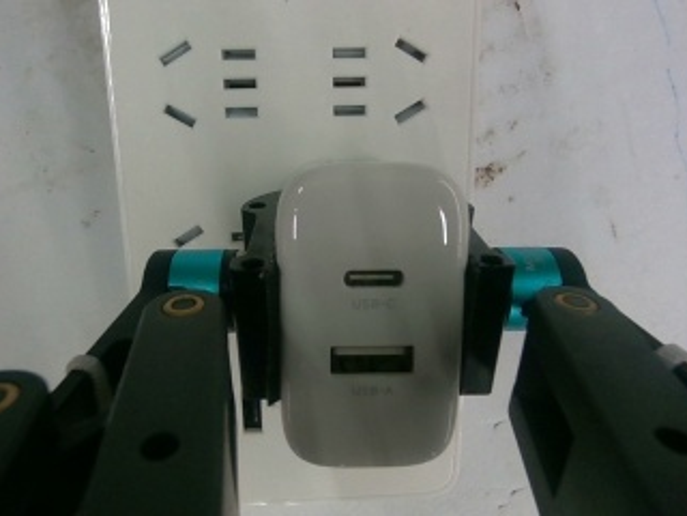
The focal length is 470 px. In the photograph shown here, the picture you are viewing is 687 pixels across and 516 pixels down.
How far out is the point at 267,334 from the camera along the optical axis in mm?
83

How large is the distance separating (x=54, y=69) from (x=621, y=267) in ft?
0.60

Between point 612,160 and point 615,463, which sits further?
point 612,160

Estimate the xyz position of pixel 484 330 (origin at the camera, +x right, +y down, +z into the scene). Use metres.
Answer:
(0.025, 0.013, 0.086)

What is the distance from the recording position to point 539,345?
7.4 cm

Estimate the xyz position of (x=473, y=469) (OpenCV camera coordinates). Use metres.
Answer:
(0.046, 0.075, 0.167)

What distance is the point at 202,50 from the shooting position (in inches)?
4.08

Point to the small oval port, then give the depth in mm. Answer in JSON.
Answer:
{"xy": [374, 280], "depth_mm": 82}

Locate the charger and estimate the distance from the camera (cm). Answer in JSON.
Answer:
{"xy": [366, 312], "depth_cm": 8.2}

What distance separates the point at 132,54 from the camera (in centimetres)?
10.2

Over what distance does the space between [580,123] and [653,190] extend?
0.03 m

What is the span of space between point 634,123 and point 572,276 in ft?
0.30

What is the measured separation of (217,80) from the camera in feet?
0.34

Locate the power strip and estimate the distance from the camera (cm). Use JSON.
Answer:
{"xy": [290, 97], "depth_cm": 10.8}

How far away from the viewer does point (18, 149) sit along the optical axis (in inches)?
5.14

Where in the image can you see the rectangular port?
(372, 360)

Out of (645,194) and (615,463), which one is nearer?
(615,463)

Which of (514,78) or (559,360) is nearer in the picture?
(559,360)

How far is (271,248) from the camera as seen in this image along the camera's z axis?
0.285ft

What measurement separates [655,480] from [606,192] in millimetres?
123

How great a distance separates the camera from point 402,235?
83 mm
